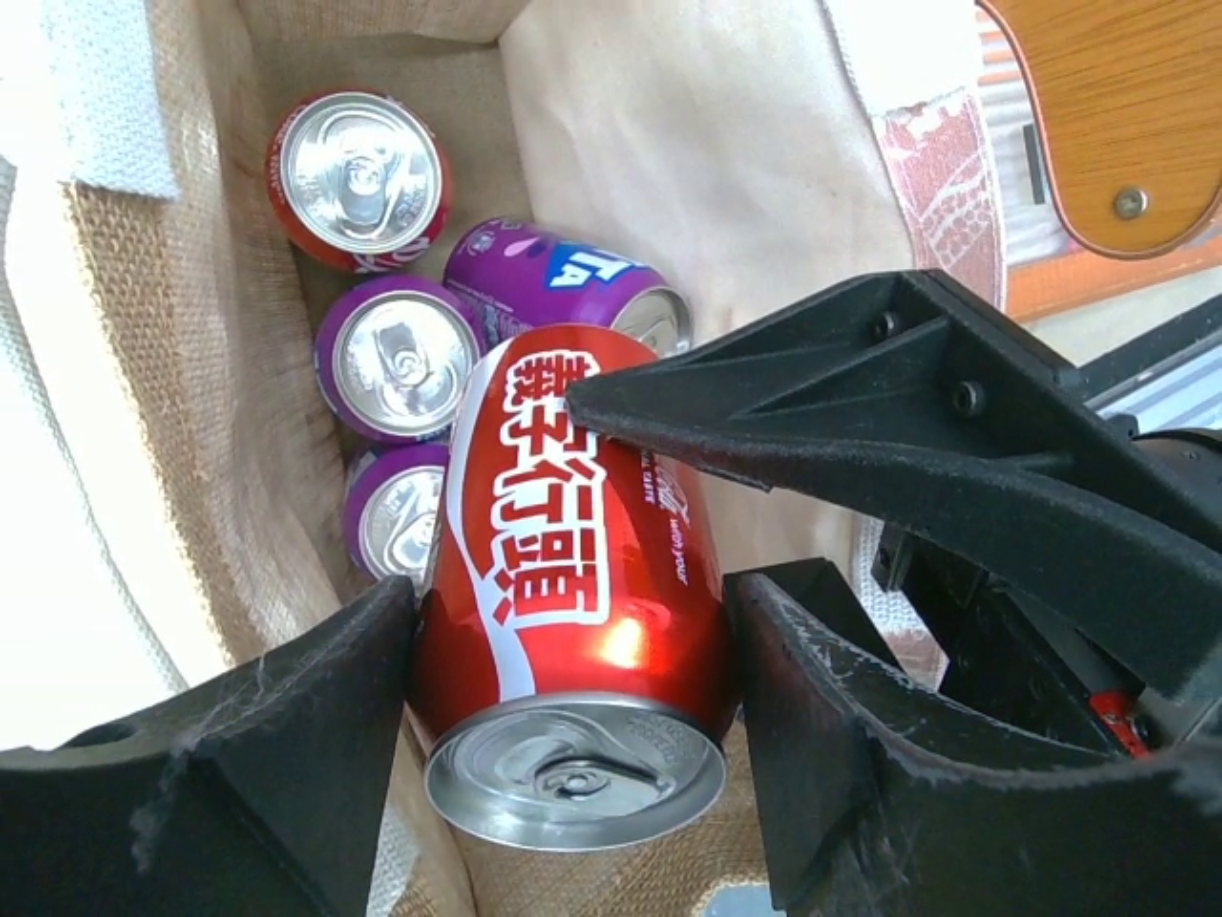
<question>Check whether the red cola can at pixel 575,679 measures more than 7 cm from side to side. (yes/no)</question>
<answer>No</answer>
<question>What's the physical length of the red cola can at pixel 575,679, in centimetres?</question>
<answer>11.3</answer>
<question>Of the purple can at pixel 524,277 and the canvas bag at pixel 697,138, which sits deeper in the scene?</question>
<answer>purple can</answer>
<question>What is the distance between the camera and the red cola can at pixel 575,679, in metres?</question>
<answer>0.114</answer>
